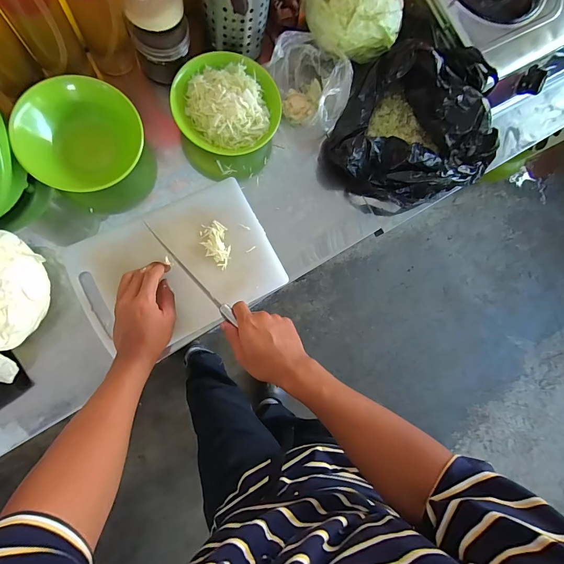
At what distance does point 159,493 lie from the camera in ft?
3.921

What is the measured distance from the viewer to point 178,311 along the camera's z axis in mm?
518

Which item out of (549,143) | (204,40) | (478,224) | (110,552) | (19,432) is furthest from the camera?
(478,224)

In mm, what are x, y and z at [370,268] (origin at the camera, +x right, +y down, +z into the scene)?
(392, -59, 1413)

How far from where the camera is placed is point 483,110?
518mm

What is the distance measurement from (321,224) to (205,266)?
0.222 meters

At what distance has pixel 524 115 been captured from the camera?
0.674 meters

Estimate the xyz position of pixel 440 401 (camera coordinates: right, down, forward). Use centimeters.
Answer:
(69.9, 52.8, 141.1)

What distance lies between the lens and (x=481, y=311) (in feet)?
4.846

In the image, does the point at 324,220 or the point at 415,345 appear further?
the point at 415,345

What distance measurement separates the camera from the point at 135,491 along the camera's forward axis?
1181 mm

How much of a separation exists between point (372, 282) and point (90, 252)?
1154 millimetres

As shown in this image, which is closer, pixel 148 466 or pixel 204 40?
pixel 204 40

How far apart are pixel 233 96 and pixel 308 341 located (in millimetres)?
1019

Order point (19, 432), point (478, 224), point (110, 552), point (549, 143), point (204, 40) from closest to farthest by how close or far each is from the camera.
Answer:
1. point (19, 432)
2. point (204, 40)
3. point (110, 552)
4. point (549, 143)
5. point (478, 224)

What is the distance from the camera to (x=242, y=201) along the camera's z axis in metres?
0.554

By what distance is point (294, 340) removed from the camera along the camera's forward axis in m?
0.459

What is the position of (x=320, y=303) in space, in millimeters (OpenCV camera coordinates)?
(164, 93, 1365)

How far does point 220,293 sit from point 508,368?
1.533m

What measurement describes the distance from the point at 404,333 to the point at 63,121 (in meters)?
1.356

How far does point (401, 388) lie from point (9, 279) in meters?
1.373

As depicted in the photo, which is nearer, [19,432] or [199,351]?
[19,432]

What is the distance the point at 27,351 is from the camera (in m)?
0.475
